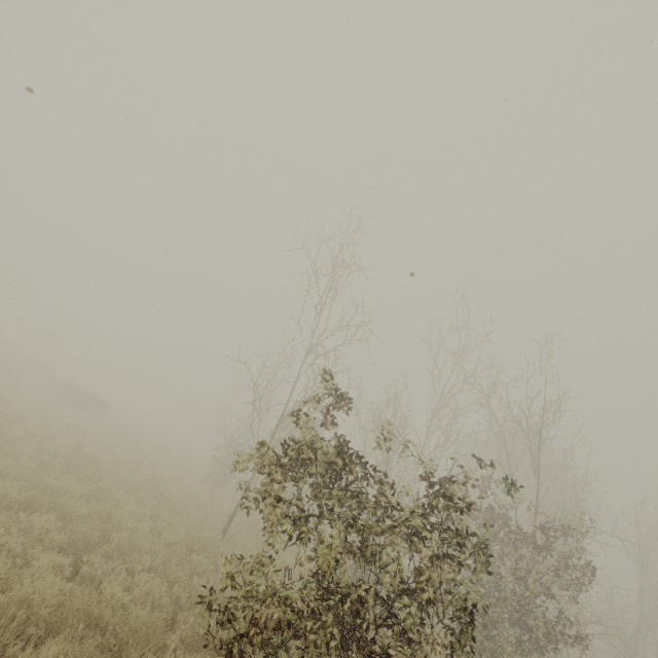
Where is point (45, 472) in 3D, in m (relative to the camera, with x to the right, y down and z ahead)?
(-7.59, 3.85, 8.82)

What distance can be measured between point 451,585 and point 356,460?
9485 millimetres

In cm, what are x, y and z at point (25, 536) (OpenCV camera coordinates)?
(-594, 405, 643)

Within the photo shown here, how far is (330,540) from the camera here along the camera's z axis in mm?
3703

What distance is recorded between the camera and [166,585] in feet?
20.3

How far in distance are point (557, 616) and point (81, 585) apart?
12282 millimetres

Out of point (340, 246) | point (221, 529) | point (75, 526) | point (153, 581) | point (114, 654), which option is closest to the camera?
point (114, 654)

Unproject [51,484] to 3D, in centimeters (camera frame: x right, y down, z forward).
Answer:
(-757, 425, 898)

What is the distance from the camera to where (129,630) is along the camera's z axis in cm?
504

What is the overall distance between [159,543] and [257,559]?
6.87m

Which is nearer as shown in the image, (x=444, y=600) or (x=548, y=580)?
(x=444, y=600)

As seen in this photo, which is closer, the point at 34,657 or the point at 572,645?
the point at 34,657

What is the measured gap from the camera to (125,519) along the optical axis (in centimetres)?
857

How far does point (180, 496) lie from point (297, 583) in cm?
1263

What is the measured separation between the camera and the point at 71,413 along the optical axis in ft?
67.8

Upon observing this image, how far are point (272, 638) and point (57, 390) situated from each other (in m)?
31.9

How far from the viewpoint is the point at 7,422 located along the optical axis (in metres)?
13.6

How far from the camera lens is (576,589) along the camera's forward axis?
9.27 meters

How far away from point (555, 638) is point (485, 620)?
174cm

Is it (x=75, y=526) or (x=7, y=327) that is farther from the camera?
(x=7, y=327)

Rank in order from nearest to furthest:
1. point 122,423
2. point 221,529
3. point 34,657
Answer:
point 34,657 < point 221,529 < point 122,423
